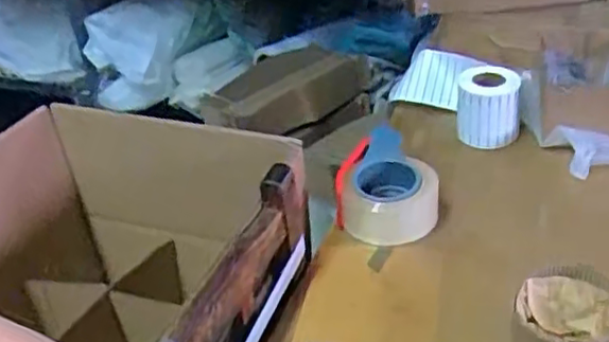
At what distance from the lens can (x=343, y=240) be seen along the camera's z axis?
79.5 centimetres

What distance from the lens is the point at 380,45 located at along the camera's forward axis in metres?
1.786

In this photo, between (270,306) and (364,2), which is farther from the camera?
(364,2)

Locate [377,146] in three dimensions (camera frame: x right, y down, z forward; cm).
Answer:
(9.1, -3.0, 85.7)

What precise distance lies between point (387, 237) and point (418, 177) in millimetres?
81

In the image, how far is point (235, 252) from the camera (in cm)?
62.4

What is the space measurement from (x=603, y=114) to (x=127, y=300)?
2.219 feet

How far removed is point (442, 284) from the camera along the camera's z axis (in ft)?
2.403

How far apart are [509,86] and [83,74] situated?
1.629 metres

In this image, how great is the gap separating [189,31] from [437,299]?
1512 millimetres

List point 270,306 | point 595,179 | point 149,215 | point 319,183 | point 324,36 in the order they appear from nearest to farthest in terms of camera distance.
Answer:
point 270,306
point 595,179
point 149,215
point 319,183
point 324,36

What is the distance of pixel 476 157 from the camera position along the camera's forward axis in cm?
91.4

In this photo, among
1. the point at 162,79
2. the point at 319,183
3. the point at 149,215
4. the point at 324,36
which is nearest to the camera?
the point at 149,215

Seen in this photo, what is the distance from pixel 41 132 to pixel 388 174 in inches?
17.35

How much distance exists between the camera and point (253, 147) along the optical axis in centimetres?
81.9

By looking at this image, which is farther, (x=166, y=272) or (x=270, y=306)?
(x=166, y=272)

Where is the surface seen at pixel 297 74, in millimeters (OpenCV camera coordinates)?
(-15, -252, 1837)

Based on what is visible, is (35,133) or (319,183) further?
(319,183)

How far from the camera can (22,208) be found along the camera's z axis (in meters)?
0.942

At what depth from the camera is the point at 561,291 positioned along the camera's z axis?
0.572 m

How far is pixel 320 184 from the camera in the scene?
1618mm

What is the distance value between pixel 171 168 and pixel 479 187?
39.8 cm

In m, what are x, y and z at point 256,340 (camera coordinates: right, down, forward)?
(-0.049, 0.176, 0.725)
